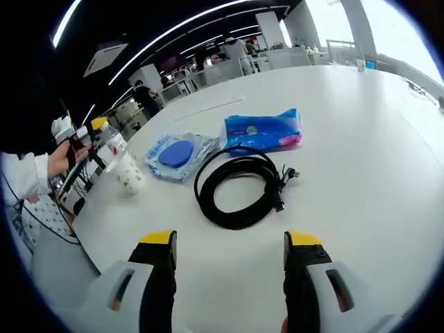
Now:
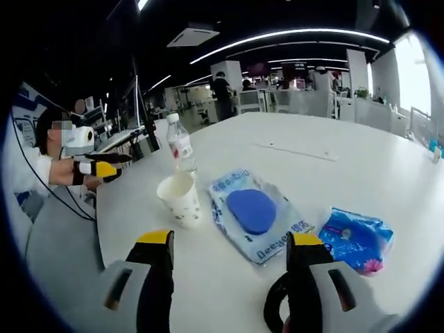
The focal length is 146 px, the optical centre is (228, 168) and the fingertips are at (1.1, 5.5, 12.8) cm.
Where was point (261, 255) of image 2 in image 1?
[185, 173]
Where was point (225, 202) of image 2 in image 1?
[157, 161]
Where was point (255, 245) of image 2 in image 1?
[181, 170]
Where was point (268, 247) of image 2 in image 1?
[189, 165]
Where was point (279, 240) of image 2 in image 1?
[195, 157]
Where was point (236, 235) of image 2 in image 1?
[168, 173]
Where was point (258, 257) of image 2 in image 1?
[184, 175]
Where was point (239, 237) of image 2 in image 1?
[170, 173]
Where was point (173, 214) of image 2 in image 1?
[121, 181]
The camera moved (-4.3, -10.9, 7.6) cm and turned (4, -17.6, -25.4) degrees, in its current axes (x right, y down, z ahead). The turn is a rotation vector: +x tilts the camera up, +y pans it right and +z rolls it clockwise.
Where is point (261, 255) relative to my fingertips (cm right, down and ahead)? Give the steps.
Same point in image 1: (185, 173)
Lens distortion: too large to triangulate
Depth: about 16.9 cm
Right of the camera: about 4.4 cm
Down from the camera: about 11.7 cm
From the fingertips = (right, down, depth) - fingertips = (4.4, 11.7, 16.9) - (1.1, 5.5, 12.8) = (3.3, 6.2, 4.1) cm
Between the fingers? no
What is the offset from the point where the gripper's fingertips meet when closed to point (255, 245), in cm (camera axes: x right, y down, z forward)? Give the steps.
Same point in image 1: (181, 170)
Lens distortion: too large to triangulate
Depth: about 18.7 cm
Right of the camera: about 3.8 cm
Down from the camera: about 11.1 cm
From the fingertips = (right, down, depth) - fingertips = (3.8, 11.1, 18.7) - (1.1, 5.5, 12.8) = (2.7, 5.6, 5.9) cm
Between the fingers? no
